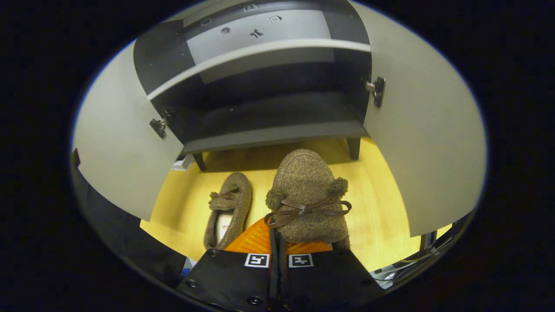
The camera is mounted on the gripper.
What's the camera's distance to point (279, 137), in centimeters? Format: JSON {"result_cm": 27.5}
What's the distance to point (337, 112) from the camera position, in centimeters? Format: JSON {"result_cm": 30.6}
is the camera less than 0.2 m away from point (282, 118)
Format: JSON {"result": false}
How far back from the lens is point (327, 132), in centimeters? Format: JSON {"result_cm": 25.9}
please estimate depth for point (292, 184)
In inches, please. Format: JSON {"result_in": 5.3}
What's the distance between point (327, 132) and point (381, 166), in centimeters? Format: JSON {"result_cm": 21.5}
